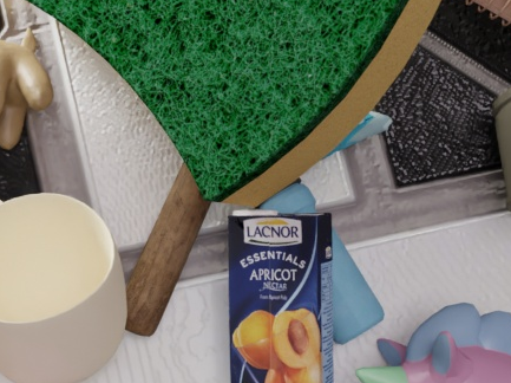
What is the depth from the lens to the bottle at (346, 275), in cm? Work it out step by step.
Edges: (285, 187), (364, 333)
True size parallel to the image plane ≈ 11.3 cm
Size in the image = √((364 - 285)² + (333 - 187)²) = 166 px
Focal length ≈ 1080 px
Distance from the camera = focal length · true size / size in the image = 1080 · 11.3 / 166 = 73.5 cm
